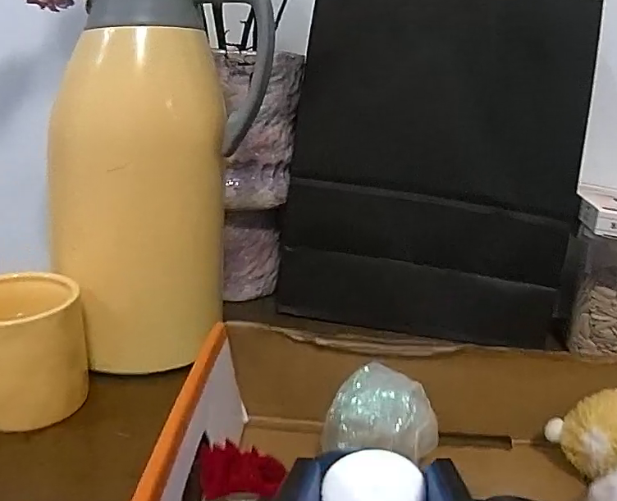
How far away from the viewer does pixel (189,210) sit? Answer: 42.4 cm
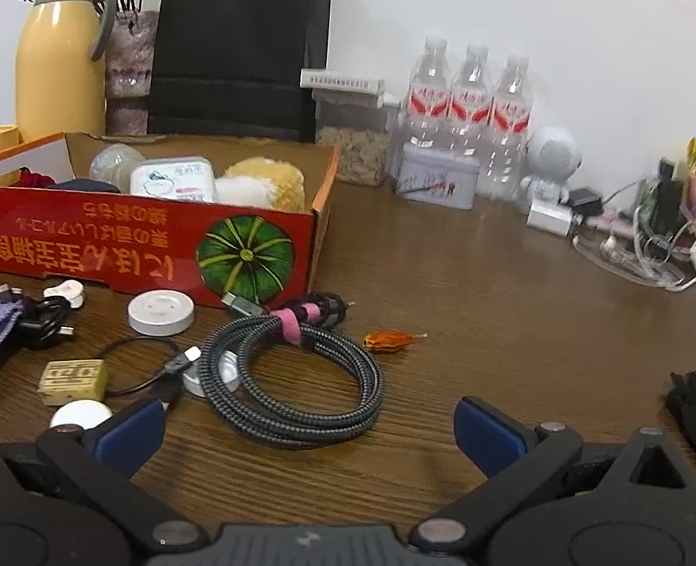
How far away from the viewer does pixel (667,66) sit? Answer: 51.7 cm
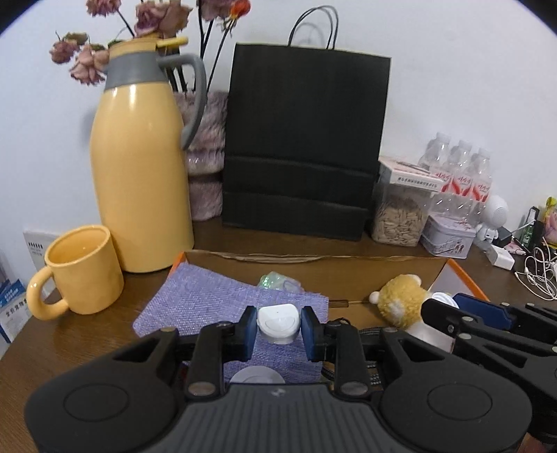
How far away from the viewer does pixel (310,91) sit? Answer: 32.8 cm
